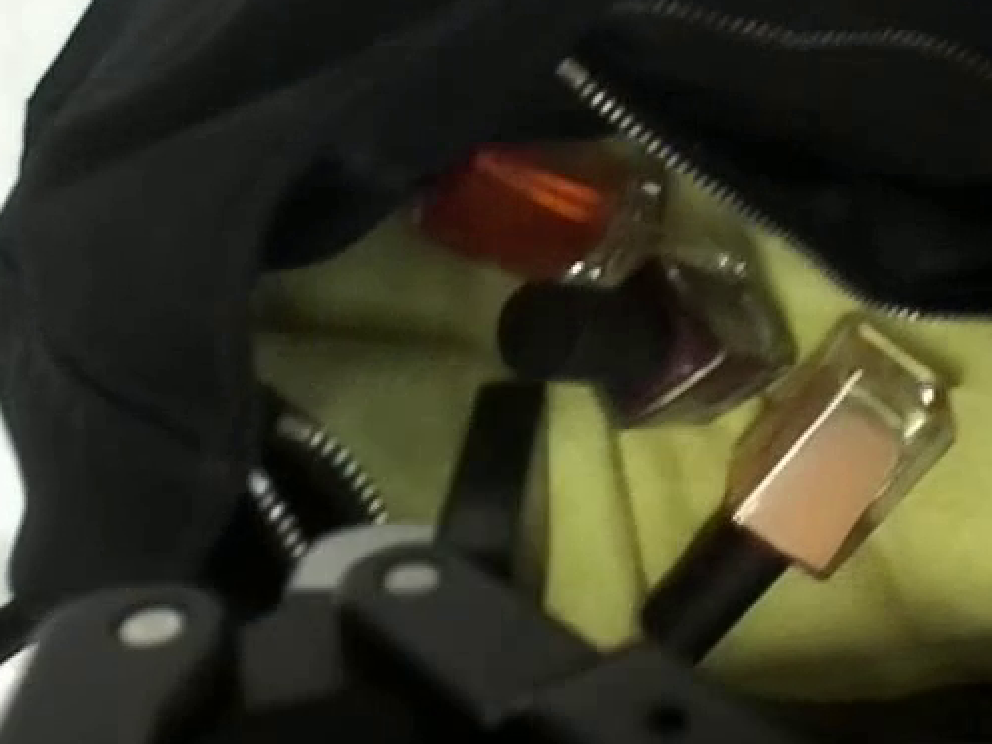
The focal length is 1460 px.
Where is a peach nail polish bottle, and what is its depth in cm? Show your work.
Position in the image: (835, 471)
Endpoints: (733, 453), (849, 556)
Apparent size = √((849 - 733)² + (556 - 453)²) = 155 px
Actual size ≈ 3.1 cm
Depth = focal length · actual size / apparent size = 1460 · 3.1 / 155 = 29.2 cm
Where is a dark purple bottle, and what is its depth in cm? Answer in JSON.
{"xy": [707, 332], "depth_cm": 27.3}
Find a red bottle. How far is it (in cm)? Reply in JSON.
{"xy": [523, 204], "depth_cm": 28.1}
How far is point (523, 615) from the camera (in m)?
0.110
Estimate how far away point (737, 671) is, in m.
0.323
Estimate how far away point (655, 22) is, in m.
0.229
